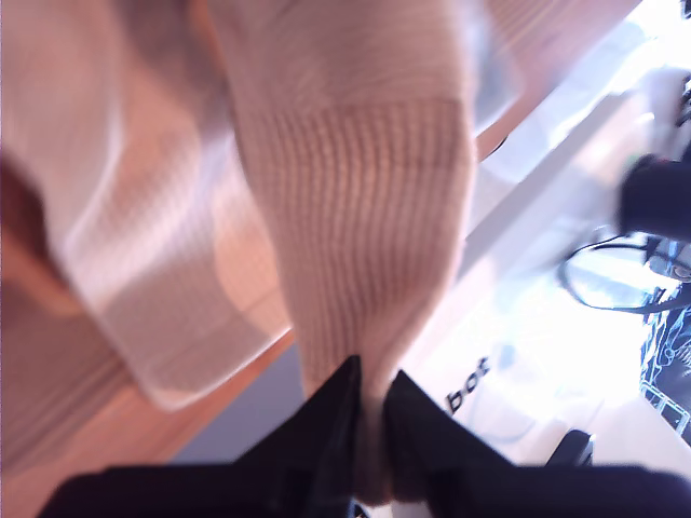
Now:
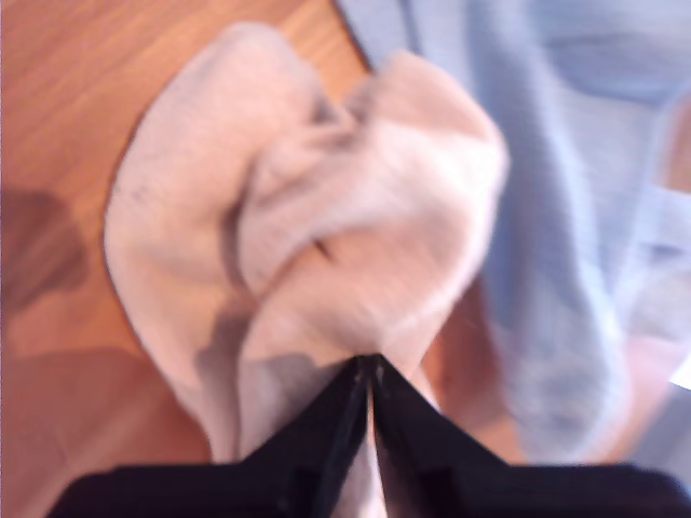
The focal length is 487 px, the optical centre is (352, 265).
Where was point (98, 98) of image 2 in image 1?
out of view
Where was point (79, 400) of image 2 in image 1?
out of view
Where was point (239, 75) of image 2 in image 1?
out of view
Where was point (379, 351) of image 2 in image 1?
moved
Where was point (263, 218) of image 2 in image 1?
out of view
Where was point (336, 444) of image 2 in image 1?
on the gripper
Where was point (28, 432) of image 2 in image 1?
out of view
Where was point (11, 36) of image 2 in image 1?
out of view
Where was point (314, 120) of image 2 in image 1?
out of view
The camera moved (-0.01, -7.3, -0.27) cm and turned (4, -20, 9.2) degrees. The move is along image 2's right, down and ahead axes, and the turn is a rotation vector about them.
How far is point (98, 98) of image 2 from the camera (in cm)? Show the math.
Match in image 1: out of view, so can't triangulate
Depth by eye ~ 12.9 cm
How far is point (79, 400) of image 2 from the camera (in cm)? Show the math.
Match in image 1: out of view, so can't triangulate
Depth by eye ~ 13.7 cm
